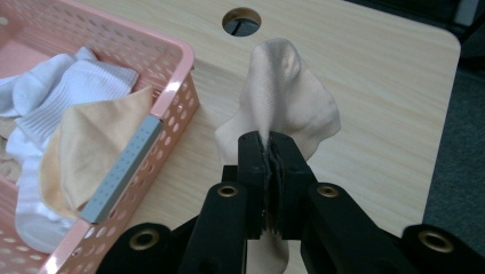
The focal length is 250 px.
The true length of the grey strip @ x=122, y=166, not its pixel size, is 79 mm.
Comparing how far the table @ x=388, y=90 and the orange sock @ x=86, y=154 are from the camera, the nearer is the orange sock.
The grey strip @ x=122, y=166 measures 13 mm across.
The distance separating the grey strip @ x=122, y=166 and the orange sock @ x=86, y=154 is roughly 57 mm.
